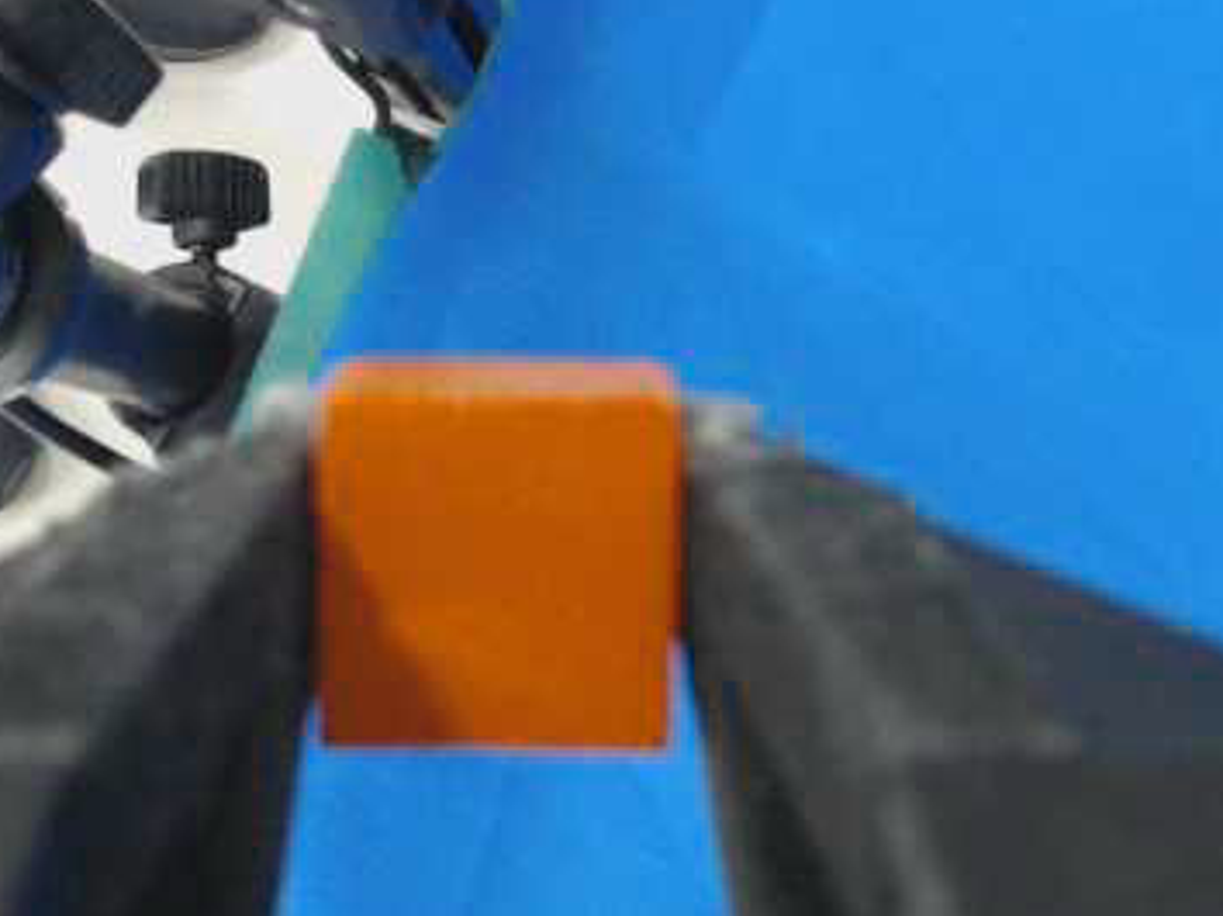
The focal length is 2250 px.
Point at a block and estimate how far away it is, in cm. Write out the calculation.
Location: (499, 551)
Edges: (500, 361), (500, 748)
Span in the image = 748 − 361 = 387 px
Actual span ≈ 2.5 cm
Distance = focal length × actual span ÷ span in the image = 2250 × 2.5 ÷ 387 = 14.5 cm
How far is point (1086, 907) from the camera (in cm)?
7.9
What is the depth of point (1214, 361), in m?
0.420
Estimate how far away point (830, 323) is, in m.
0.428
